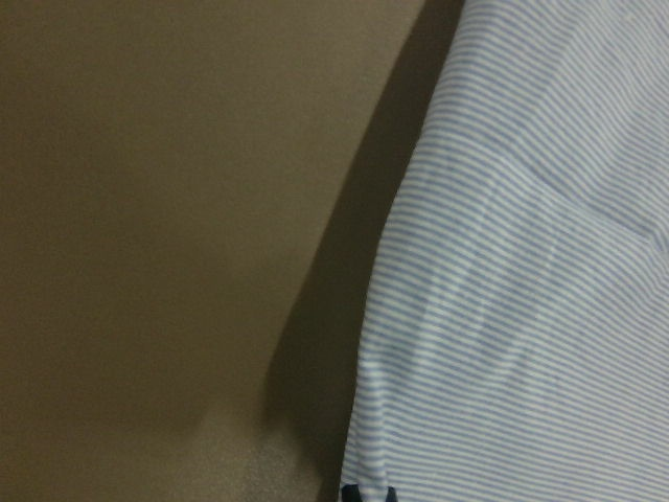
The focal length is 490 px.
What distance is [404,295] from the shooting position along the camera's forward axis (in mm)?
159

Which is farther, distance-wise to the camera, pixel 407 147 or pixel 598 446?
pixel 598 446

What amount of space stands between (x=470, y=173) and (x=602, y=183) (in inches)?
2.65

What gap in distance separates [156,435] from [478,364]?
0.11 metres

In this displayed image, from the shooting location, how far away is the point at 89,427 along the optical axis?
0.13 metres

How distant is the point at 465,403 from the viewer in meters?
0.18

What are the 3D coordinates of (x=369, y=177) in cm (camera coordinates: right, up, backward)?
(1.1, 2.5, -15.6)

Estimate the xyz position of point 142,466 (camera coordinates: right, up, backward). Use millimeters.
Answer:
(-56, -62, -141)

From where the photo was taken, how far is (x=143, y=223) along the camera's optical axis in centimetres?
13.3

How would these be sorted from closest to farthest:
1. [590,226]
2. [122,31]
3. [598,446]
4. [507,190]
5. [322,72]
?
[122,31]
[322,72]
[507,190]
[590,226]
[598,446]

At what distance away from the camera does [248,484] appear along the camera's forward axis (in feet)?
0.50

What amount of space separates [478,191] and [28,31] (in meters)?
0.14

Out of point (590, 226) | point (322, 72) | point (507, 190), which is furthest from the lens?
point (590, 226)

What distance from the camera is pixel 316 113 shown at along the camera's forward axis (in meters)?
0.15

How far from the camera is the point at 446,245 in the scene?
0.16 meters

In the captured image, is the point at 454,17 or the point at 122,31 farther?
the point at 454,17

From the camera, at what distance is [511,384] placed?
0.18 meters

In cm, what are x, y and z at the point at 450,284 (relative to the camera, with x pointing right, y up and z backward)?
(3.9, -1.1, -16.5)

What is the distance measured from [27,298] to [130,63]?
66 mm

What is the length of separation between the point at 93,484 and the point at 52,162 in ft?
0.29

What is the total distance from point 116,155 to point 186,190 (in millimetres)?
20

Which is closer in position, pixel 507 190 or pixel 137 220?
pixel 137 220

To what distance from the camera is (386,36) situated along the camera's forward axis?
0.15m
